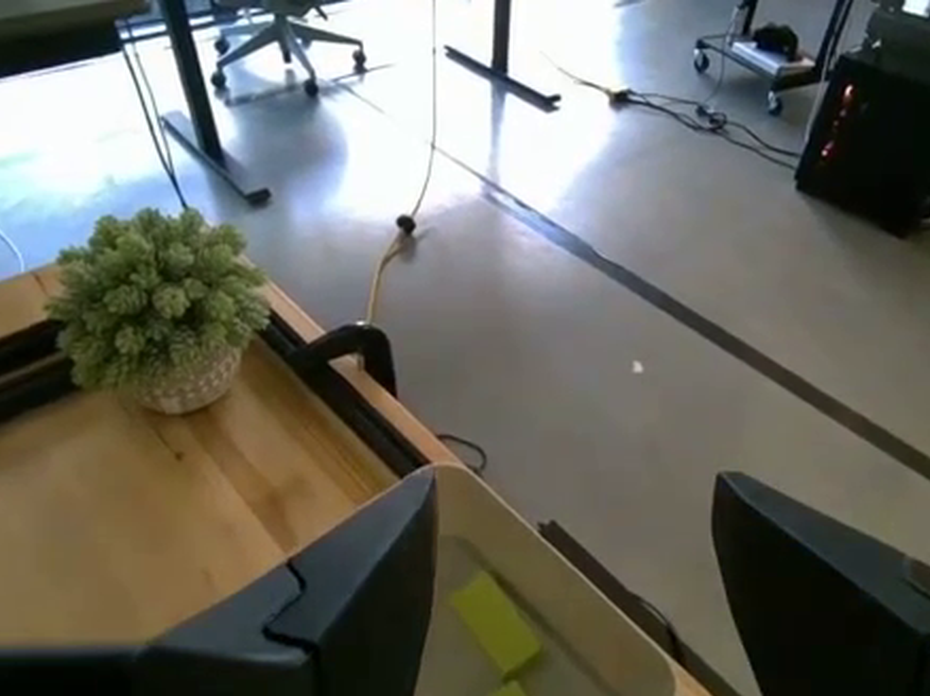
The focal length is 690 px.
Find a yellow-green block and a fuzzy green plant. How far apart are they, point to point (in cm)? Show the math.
Yellow-green block: at (485, 605), depth ~ 43.2 cm
Fuzzy green plant: at (158, 306), depth ~ 46.1 cm
Difference in the image plane ~ 29.3 cm
Depth difference = 46.1 - 43.2 = 2.9 cm
Total distance = sqrt(difference in the image plane**2 + depth difference**2) = sqrt(29.3**2 + 2.9**2) = 29.4 cm
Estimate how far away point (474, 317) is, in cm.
202.2
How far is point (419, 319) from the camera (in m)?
2.001
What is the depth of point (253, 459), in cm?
51.7
